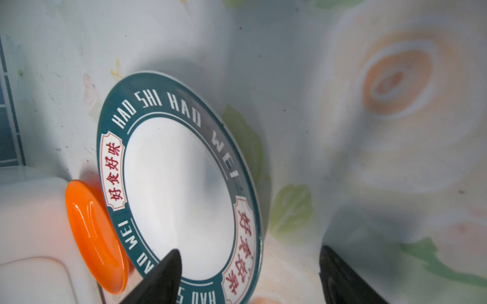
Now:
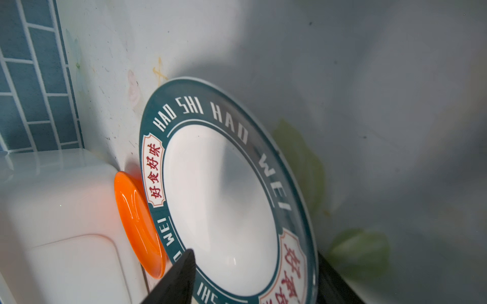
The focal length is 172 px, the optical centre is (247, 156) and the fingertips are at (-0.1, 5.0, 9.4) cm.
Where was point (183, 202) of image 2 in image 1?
[147, 200]
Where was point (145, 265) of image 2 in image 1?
[102, 282]
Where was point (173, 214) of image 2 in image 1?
[136, 215]
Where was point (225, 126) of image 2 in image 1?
[181, 114]
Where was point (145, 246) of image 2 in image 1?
[102, 260]
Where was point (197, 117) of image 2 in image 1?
[157, 110]
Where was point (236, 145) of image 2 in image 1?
[192, 130]
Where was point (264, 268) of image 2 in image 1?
[225, 242]
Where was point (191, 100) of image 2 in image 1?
[149, 94]
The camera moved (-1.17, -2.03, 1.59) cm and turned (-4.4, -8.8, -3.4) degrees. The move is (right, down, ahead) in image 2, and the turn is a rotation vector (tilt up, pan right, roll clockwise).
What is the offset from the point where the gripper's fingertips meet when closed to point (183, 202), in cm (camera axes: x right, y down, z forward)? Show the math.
Same point in image 1: (147, 200)
Lens distortion: small
With the camera's turn undone = (147, 200) rotated by (4.4, 8.8, 3.4) degrees = (179, 179)
Parallax in y = 179 − 202 = -23 px
Pixels from centre = 179 − 156 = 23 px
Depth = (focal length × move down − pixels from centre × move ahead) / parallax = (172 × (-2.03) − 23 × 1.59) / (-23) = (-349.16 − 36.57) / (-23) = -385.73 / (-23) = 16.8 cm
Right of the camera ≈ -6.2 cm
Down from the camera ≈ 4.2 cm
Offset = (right, down, depth) − fingertips = (-6.2, 4.2, 16.8) − (-0.1, 5.0, 9.4) = (-6.1, -0.8, 7.4) cm
Would closing now pinch that exact spot? no
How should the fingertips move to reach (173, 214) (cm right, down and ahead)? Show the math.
Same point in image 1: (136, 215)
Lens distortion: small
With the camera's turn undone = (136, 215) rotated by (4.4, 8.8, 3.4) degrees = (170, 191)
Parallax in y = 191 − 214 = -23 px
Pixels from centre = 191 − 156 = 35 px
Depth = (focal length × move down − pixels from centre × move ahead) / parallax = (172 × (-2.03) − 35 × 1.59) / (-23) = (-349.16 − 55.65) / (-23) = -404.81 / (-23) = 17.6 cm
Right of the camera ≈ -7.6 cm
Down from the camera ≈ 5.6 cm
Offset = (right, down, depth) − fingertips = (-7.6, 5.6, 17.6) − (-0.1, 5.0, 9.4) = (-7.5, 0.6, 8.2) cm
Would closing now pinch that exact spot? no
